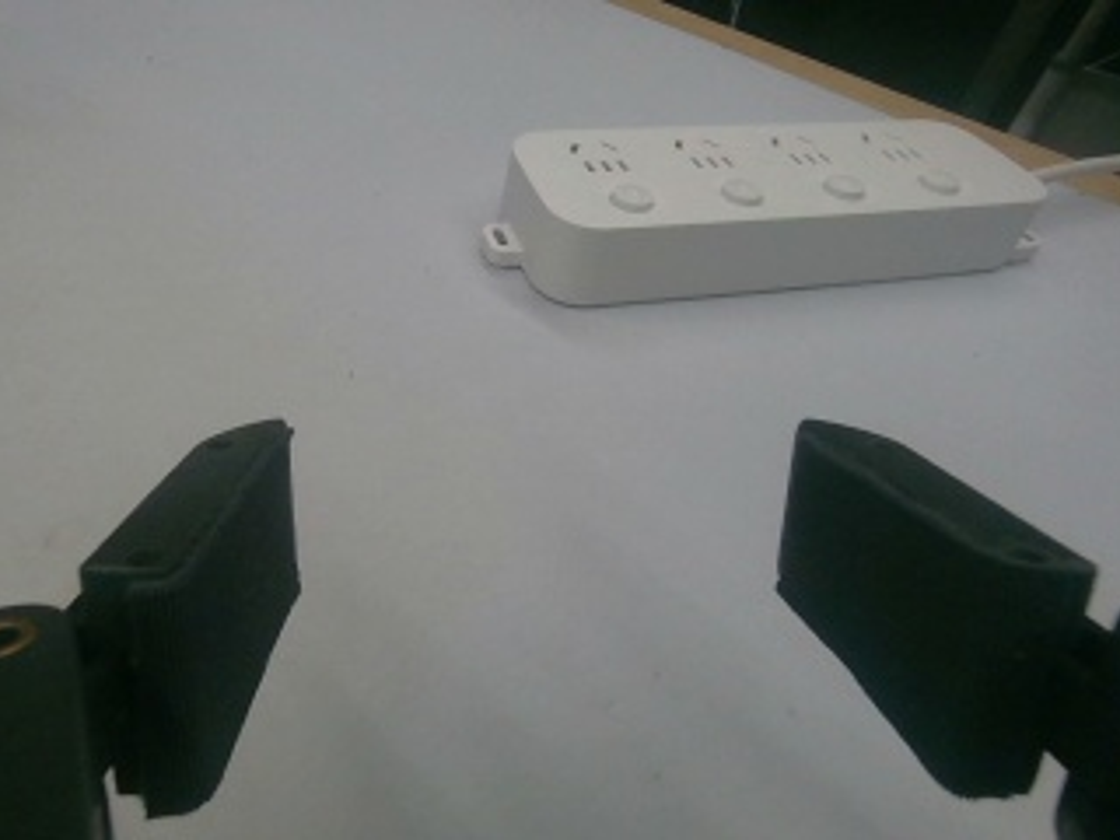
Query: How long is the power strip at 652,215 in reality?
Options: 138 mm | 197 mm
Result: 197 mm
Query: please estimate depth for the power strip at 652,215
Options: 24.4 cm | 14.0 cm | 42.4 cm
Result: 24.4 cm
